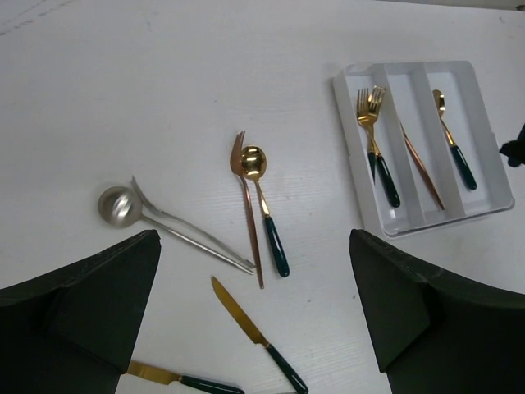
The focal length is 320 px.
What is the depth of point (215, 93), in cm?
45.6
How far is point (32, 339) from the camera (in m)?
0.070
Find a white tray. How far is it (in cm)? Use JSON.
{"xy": [408, 82], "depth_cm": 55.2}
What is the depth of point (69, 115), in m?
0.400
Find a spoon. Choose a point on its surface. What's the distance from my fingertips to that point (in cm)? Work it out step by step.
Where the fingertips would meet: pixel (252, 236), depth ≈ 14.9 cm
Spoon: pixel (252, 155), depth ≈ 43.8 cm
Ahead = object depth − fingertip depth = 43.8 − 14.9 = 28.9 cm
Right of the fingertips ≈ -1.1 cm
Down from the fingertips ≈ -7.9 cm
Total distance = √(ahead² + right² + down²) = √(28.9² + (-1.1)² + (-7.9)²) = 30.0 cm
